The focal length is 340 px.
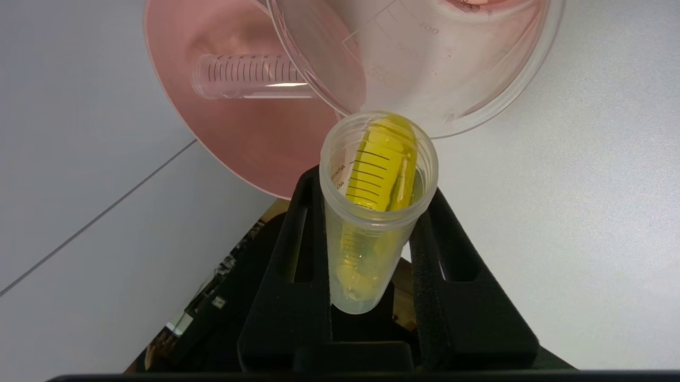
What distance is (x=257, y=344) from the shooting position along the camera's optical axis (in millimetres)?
65

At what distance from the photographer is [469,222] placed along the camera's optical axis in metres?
0.282

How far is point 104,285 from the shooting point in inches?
15.95

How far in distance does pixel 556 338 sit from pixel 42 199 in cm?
47.6

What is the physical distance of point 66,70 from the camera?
0.243 meters

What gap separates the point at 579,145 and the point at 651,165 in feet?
0.111

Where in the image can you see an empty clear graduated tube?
(249,83)

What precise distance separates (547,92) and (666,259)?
13.6 cm

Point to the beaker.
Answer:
[451, 69]

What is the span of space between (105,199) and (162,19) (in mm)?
218

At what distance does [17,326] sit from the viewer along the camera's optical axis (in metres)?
0.322

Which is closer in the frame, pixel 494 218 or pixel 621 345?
pixel 494 218

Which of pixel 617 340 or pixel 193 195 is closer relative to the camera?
pixel 617 340

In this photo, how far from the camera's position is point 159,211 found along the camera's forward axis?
1.404ft

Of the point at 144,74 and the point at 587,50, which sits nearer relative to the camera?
the point at 587,50

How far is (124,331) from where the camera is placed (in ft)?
1.638

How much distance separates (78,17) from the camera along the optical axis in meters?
0.231

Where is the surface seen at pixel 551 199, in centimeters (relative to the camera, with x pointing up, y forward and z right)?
(-0.7, 22.6, 14.3)

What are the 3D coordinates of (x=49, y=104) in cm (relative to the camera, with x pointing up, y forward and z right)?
(6.1, 24.3, -20.6)
